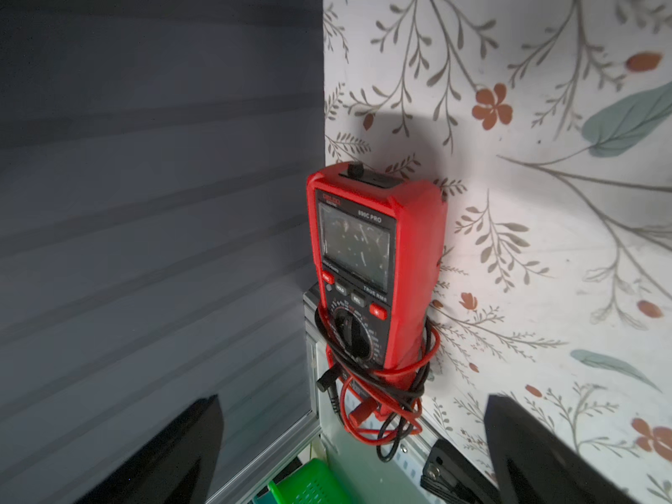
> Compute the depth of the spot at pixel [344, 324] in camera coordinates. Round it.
19 centimeters
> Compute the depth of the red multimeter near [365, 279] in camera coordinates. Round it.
17 centimeters
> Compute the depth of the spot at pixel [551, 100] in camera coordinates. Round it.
11 centimeters
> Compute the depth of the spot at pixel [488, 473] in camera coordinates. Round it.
22 centimeters
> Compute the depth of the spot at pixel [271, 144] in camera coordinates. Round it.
26 centimeters
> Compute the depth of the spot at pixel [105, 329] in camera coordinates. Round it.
24 centimeters
